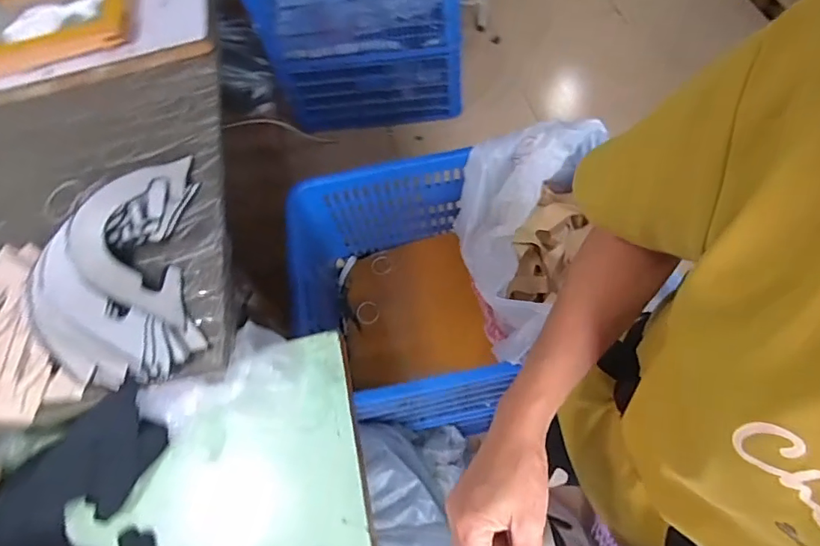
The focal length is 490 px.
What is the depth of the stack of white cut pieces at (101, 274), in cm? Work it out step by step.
Opposite edges: (119, 176), (117, 389)
True size ≈ 25.5 cm
Size in the image = √((119 - 117)² + (389 - 176)²) = 213 px
Distance = focal length × true size / size in the image = 490 × 25.5 / 213 = 58.7 cm
